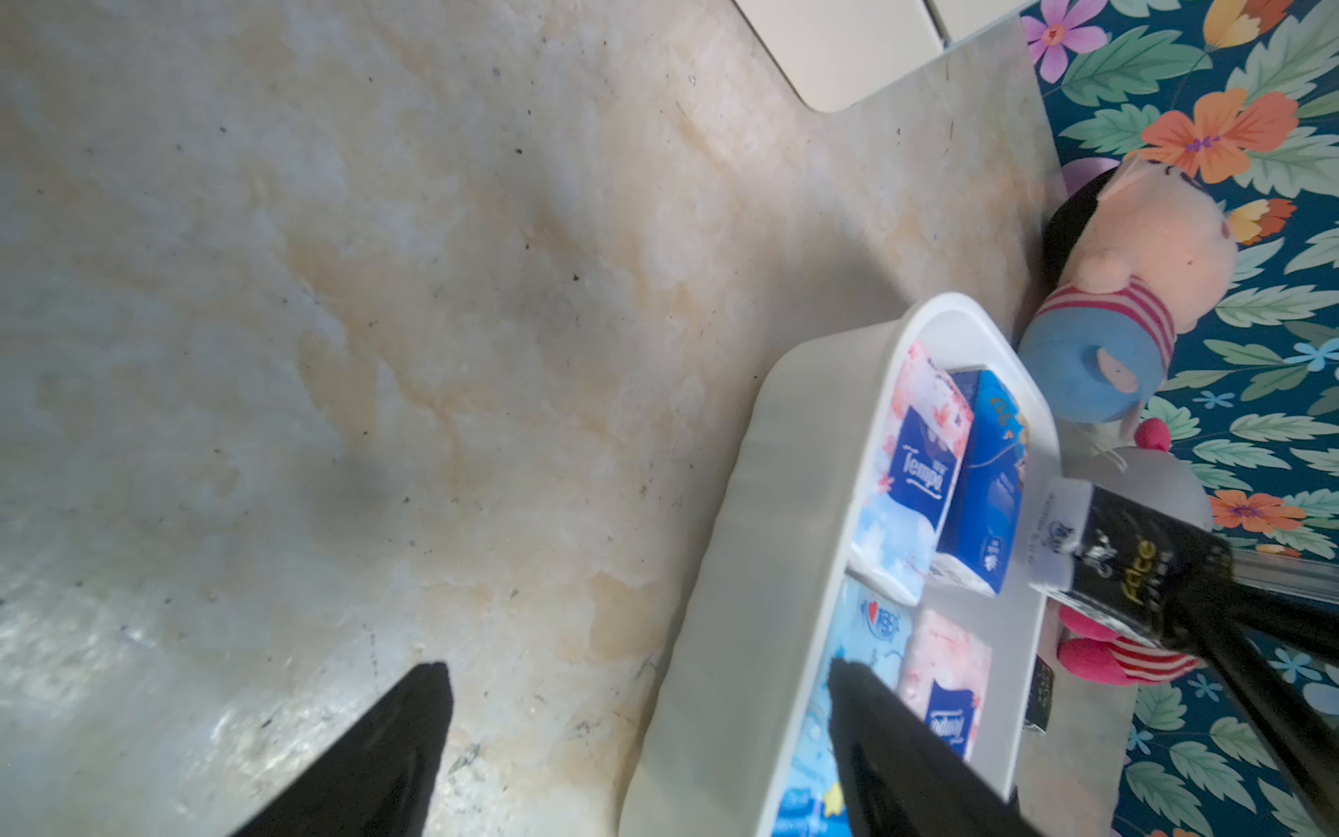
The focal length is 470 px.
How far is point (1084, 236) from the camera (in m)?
0.325
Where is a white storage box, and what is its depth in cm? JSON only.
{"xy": [718, 748], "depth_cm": 13.7}
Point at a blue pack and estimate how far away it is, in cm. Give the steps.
Location: (973, 538)
Endpoints: (970, 588), (993, 373)
Apparent size = √((993 - 970)² + (588 - 373)²) = 216 px
Real size ≈ 8.0 cm
Distance from the camera = focal length · real size / apparent size = 470 · 8.0 / 216 = 17.4 cm
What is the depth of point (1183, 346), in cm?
47.7
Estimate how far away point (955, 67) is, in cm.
28.4
